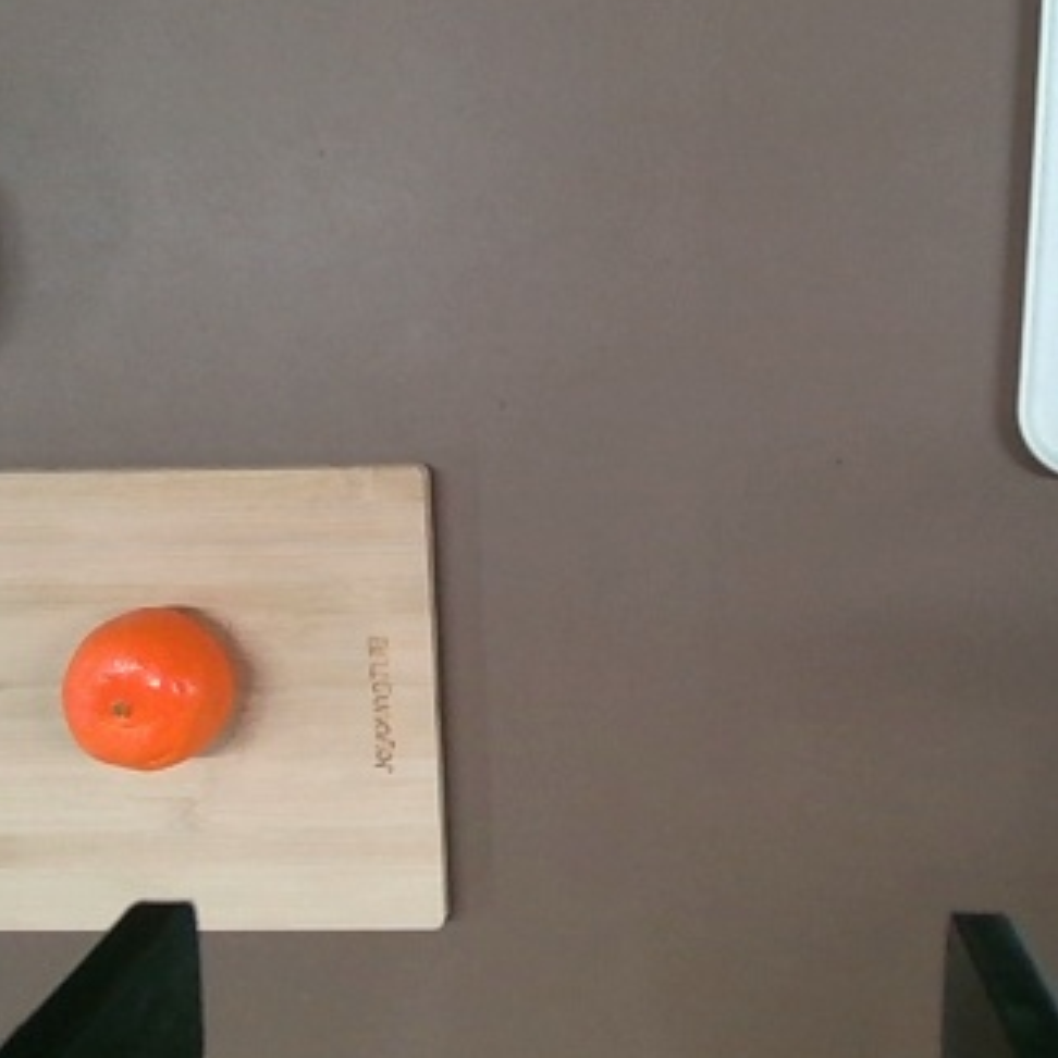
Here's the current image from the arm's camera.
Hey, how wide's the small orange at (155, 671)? 3.0in.
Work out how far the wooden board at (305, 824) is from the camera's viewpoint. 25.2in.
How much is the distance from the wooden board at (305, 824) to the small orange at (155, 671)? 4.7in.
